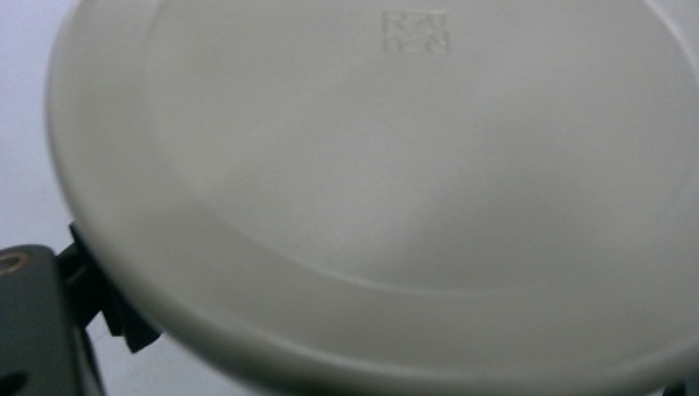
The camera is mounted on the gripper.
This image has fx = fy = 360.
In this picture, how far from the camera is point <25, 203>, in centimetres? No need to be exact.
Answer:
20cm
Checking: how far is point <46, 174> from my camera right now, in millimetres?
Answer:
207mm
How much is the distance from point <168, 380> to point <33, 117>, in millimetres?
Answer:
195mm
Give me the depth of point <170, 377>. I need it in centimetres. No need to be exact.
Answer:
15cm
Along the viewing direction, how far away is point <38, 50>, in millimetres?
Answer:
258mm
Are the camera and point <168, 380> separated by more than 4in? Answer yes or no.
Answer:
Yes
